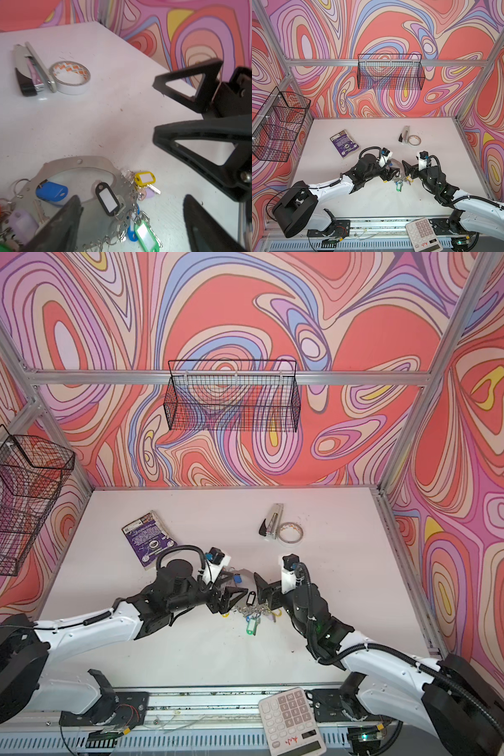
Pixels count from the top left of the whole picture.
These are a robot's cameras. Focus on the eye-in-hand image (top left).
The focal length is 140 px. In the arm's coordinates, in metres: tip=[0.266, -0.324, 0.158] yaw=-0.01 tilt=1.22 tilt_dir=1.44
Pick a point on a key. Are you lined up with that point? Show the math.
Key: pixel (107, 199)
Going straight down, the gripper lands at: (98, 235)
Gap right in the picture ≈ 0.007 m
Gap up in the picture ≈ 0.039 m
Picture right, in the arm's axes = (cos(yaw), sin(yaw)) = (cos(-0.01), sin(-0.01)) = (1.000, -0.010)
Picture up, in the arm's axes = (-sin(yaw), cos(yaw)) = (0.010, 1.000)
Move = gap right × picture right + gap up × picture up = 0.007 × (1.000, -0.010) + 0.039 × (0.010, 1.000) = (0.007, 0.039) m
Target = tip + move = (0.266, -0.324) + (0.007, 0.039) = (0.273, -0.285) m
Distance to move = √(0.007² + 0.039²) = 0.040 m
Lined up (within 0.02 m)? 0.040 ≥ 0.02, so no
